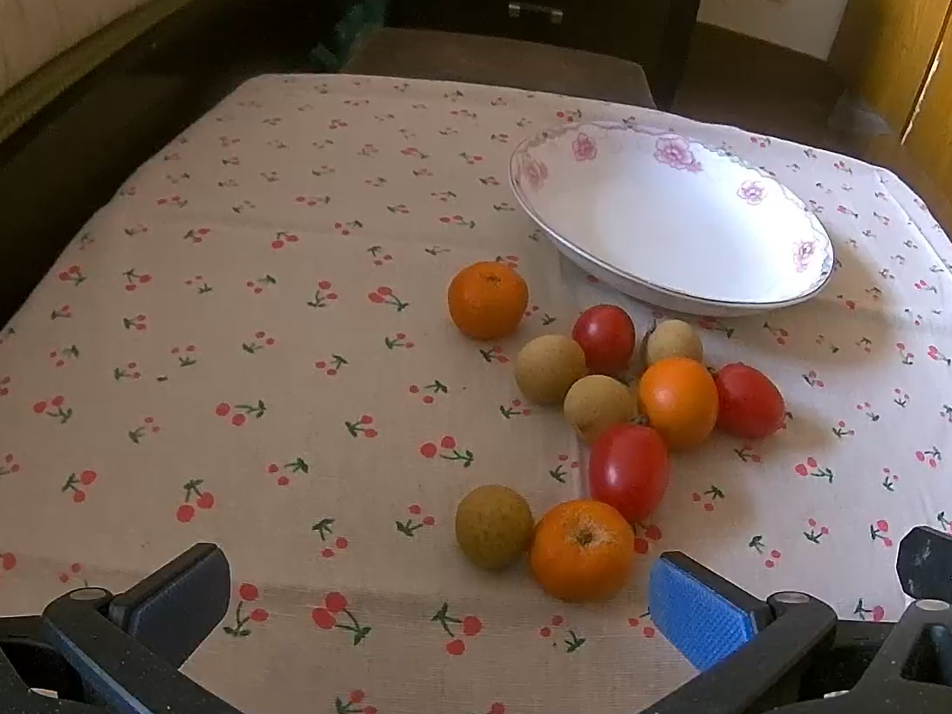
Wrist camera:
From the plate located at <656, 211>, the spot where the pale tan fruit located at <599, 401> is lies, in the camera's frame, 6.9 cm left, 11.4 cm down and 12.5 cm back.
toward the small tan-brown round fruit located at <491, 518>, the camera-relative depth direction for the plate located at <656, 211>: closer
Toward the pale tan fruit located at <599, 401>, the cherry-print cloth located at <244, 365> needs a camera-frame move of 14.0 cm right, 1.5 cm down and 2.2 cm back.
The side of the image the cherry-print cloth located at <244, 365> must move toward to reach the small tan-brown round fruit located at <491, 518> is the right.
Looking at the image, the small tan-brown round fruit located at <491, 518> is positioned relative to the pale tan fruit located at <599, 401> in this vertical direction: down.
